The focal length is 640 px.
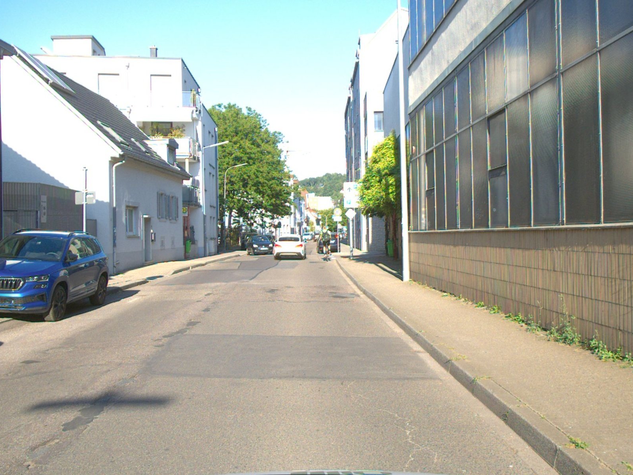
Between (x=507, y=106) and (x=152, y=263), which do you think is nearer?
(x=507, y=106)

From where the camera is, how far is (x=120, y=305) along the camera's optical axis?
50.2 feet

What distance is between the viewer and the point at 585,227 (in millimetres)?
7656

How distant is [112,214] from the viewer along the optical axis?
25324 millimetres

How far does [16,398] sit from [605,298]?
6.49 metres

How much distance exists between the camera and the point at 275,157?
2942 inches

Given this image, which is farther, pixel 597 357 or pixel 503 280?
pixel 503 280

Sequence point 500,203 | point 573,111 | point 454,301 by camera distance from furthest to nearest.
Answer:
point 454,301 → point 500,203 → point 573,111

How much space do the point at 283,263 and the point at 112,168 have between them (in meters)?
10.6

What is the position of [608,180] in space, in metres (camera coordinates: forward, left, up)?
(7.36, -3.35, 0.62)

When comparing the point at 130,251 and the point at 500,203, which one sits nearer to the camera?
the point at 500,203

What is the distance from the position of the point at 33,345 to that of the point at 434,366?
6.17 metres

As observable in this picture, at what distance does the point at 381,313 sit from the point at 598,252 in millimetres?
5996

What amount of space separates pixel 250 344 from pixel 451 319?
3417 mm

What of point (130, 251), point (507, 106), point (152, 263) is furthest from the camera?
point (152, 263)

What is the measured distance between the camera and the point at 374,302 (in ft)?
48.7

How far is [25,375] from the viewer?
7627mm

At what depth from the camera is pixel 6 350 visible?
31.6 ft

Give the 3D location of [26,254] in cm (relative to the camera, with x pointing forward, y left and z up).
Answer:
(1380, 631, -36)

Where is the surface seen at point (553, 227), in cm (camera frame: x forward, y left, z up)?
(882, -326, 14)

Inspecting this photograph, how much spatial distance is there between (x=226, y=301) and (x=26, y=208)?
8368mm

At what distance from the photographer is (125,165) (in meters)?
26.8

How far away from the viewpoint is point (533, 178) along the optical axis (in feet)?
30.7
